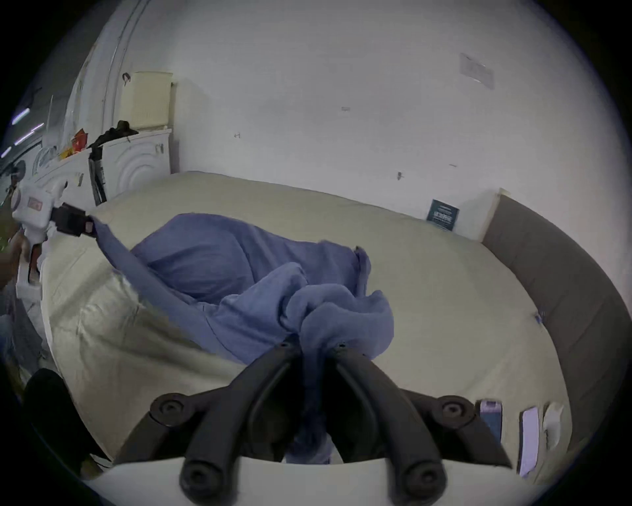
Question: Checking: how far is pixel x=318, y=400 from my camera right now?
(A) 85 mm
(B) 46 mm
(C) 157 mm
Answer: A

Question: distance camera pixel x=420, y=386
(A) 123 mm
(B) 75 mm
(C) 46 mm
(D) 203 mm
Answer: D

Question: Compute the depth of pixel x=403, y=386 in camera coordinates.
(A) 112 mm
(B) 377 mm
(C) 61 mm
(D) 206 mm
Answer: D

Question: Which one is closer to the lens, pixel x=265, y=235 or pixel x=263, y=178, in this image?
(A) pixel x=263, y=178
(B) pixel x=265, y=235
Answer: B

Question: pixel x=312, y=108 or pixel x=457, y=329 nearer to camera
(A) pixel x=312, y=108
(B) pixel x=457, y=329
Answer: B

Question: dist pixel x=263, y=178 to pixel x=265, y=235?
(A) 777 mm
(B) 296 mm
(C) 183 mm
(D) 480 mm
Answer: A

